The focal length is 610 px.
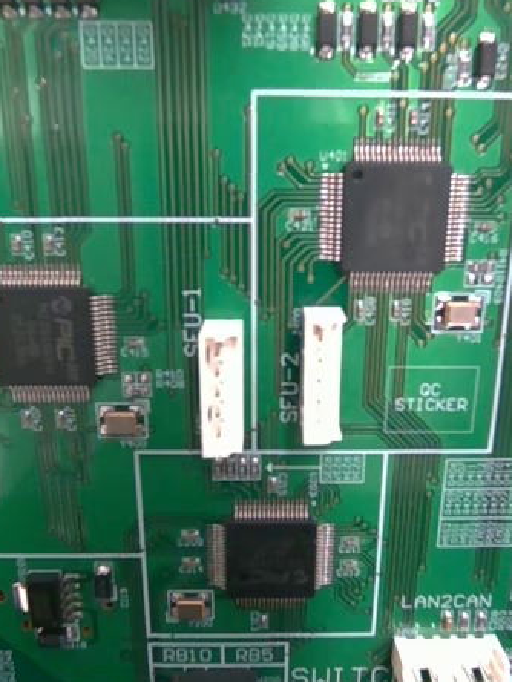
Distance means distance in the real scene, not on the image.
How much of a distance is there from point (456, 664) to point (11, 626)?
0.169ft

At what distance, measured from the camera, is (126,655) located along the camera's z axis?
6.9cm

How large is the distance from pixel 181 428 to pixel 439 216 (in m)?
0.033

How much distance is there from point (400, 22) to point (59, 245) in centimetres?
3.6

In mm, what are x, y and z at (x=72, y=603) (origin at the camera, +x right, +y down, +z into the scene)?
(-21, 30, 67)

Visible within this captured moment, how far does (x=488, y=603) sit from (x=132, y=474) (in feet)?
0.141

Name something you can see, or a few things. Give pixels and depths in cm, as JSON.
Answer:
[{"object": "board", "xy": [95, 157], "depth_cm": 5.6}]

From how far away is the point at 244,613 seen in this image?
0.068 meters

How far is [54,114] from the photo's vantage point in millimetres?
55

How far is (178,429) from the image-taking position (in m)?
0.062

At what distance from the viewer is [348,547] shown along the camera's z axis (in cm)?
6.5

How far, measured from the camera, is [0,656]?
7.0cm

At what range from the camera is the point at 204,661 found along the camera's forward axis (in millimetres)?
69

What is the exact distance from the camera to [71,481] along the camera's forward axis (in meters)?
0.064

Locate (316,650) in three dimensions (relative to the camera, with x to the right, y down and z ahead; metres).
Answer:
(0.007, 0.037, 0.069)
